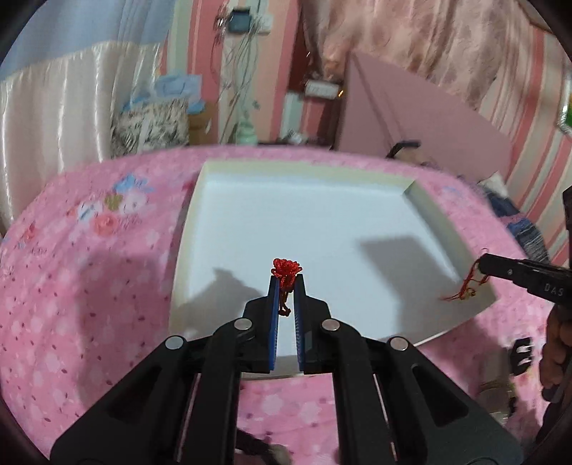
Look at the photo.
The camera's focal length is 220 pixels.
Q: Which one is less deep in the scene, the spot at column 340, row 394 or the spot at column 120, row 183?
A: spot at column 340, row 394
Q: Which one is less deep in the scene, the spot at column 309, row 416 or the spot at column 358, row 176?
A: spot at column 309, row 416
Q: Which one is less deep in the scene, the spot at column 332, row 291 or the spot at column 460, row 171?
A: spot at column 332, row 291
